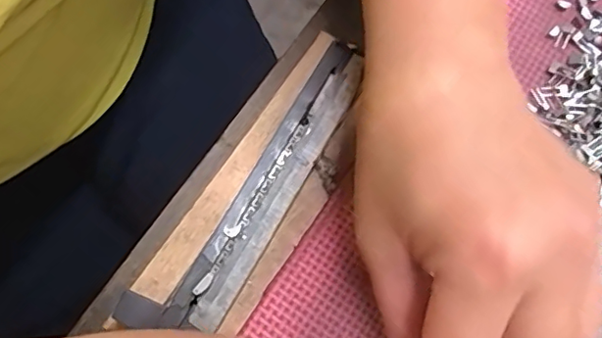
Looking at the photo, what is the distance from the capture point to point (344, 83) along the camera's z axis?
245 mm

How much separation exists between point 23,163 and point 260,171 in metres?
0.19

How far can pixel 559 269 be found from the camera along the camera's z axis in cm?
15.2

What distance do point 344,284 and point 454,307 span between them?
0.09 m

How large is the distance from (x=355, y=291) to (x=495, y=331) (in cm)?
9.0

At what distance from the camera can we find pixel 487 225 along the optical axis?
151 millimetres

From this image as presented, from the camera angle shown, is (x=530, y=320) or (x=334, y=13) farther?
(x=334, y=13)

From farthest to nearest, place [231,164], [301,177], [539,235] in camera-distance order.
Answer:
[231,164], [301,177], [539,235]

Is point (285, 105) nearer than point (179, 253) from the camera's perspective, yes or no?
No

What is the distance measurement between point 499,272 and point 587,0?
0.20 meters

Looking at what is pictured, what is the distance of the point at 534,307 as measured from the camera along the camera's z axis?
15.5 cm

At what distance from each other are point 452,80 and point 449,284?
63mm

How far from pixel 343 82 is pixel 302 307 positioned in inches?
3.94

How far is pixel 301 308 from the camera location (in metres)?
0.24

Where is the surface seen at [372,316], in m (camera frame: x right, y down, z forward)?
(0.031, 0.064, 0.238)

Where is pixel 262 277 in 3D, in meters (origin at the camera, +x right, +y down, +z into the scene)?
(-0.018, 0.050, 0.252)

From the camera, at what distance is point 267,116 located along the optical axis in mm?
271

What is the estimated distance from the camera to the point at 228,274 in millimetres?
222

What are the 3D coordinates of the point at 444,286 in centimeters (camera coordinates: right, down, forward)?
(4.2, 3.4, 15.9)

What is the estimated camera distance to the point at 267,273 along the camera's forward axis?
0.830ft

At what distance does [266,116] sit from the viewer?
0.27 meters

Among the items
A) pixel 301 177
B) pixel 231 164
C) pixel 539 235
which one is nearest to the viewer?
pixel 539 235
